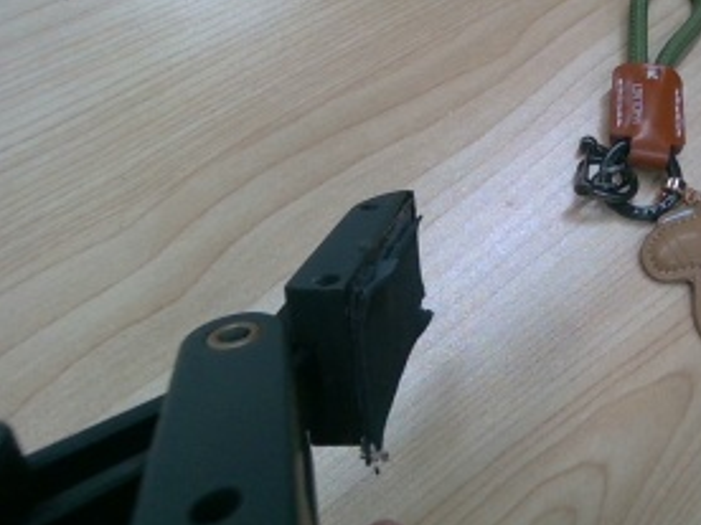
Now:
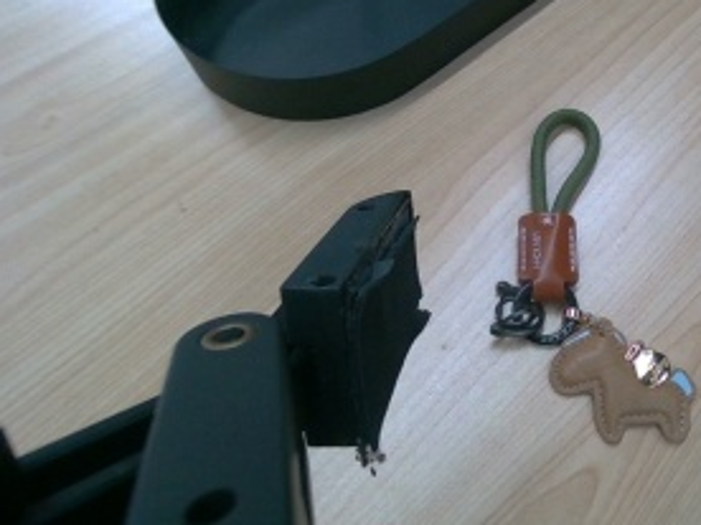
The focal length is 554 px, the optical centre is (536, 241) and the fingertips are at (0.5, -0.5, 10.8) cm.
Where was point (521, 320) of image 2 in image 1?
[610, 183]
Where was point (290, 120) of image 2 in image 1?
out of view
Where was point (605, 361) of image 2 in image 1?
out of view
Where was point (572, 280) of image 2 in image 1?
[677, 145]
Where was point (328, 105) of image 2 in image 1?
out of view
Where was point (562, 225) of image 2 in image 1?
[667, 83]
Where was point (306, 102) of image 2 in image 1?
out of view
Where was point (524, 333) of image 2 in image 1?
[613, 198]
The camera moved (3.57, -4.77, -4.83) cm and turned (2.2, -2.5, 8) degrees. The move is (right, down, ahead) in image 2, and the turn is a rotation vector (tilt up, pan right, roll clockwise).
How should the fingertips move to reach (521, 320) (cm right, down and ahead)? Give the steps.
Match in image 1: (610, 183)
Lens distortion: small
Corrected for the turn = (610, 183) rotated by (-2.2, 2.5, -8) degrees = (627, 193)
Shift in y = 193 − 320 = -127 px
Pixels from centre = 193 − 241 = -48 px
Depth = (focal length × move down − pixels from centre × move ahead) ÷ shift = (554 × (-4.77) − (-48) × (-4.83)) ÷ (-127) = (-2642.58 − 231.84) ÷ (-127) = -2874.42 ÷ (-127) = 22.6 cm
Right of the camera = (x − centre x) × depth ÷ focal length = (521 − 536) × 22.6 ÷ 554 = -0.6 cm
Down from the camera = (y − centre y) × depth ÷ focal length = (320 − 241) × 22.6 ÷ 554 = 3.2 cm
From the fingertips = (right, down, depth) − fingertips = (-0.6, 3.2, 22.6) − (0.5, -0.5, 10.8) = (-1.1, 3.7, 11.8) cm
Would closing now pinch that exact spot? no
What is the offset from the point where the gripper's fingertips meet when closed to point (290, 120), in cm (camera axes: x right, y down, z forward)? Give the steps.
Match in image 1: out of view, so can't triangulate
Depth ≈ 27.5 cm
Right of the camera = (x − centre x) × depth ÷ focal length = (290 − 536) × 27.5 ÷ 554 = -12.2 cm
Down from the camera = (y − centre y) × depth ÷ focal length = (120 − 241) × 27.5 ÷ 554 = -6.0 cm
From the fingertips = (right, down, depth) − fingertips = (-12.2, -6.0, 27.5) − (0.5, -0.5, 10.8) = (-12.7, -5.5, 16.7) cm
Would closing now pinch that exact spot? no
